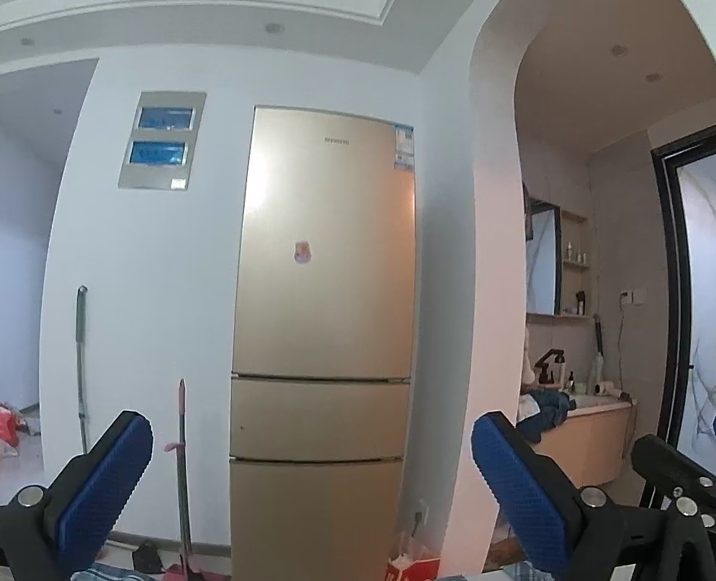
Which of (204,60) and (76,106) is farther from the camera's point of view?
(76,106)

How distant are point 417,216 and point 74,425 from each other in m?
1.861

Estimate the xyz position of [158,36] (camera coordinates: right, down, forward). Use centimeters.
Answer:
(-95.7, -130.8, 143.8)

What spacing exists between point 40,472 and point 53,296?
1.357 m

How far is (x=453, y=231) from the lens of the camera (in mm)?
1487

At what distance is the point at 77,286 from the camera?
1.326 meters

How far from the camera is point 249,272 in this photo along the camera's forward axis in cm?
103.6

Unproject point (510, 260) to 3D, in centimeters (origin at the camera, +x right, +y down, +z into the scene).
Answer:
(57.0, -11.3, 135.6)

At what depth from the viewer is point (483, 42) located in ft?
4.205

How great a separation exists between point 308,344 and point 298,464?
0.355m

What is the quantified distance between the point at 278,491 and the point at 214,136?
4.767ft

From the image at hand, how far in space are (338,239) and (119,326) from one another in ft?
3.292

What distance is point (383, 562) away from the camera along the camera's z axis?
105.5cm

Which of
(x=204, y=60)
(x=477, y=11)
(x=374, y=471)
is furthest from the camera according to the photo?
(x=204, y=60)

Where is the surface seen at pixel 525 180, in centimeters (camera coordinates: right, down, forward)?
(94.6, -61.1, 194.9)

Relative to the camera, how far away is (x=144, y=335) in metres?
1.394

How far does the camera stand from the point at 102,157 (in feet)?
4.557

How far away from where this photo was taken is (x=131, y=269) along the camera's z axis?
4.593ft

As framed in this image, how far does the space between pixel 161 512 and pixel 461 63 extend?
2362 mm

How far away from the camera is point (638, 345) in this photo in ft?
5.505

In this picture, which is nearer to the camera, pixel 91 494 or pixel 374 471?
pixel 91 494

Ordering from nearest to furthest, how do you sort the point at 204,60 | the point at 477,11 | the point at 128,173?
1. the point at 477,11
2. the point at 128,173
3. the point at 204,60

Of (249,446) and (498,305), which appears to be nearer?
(249,446)
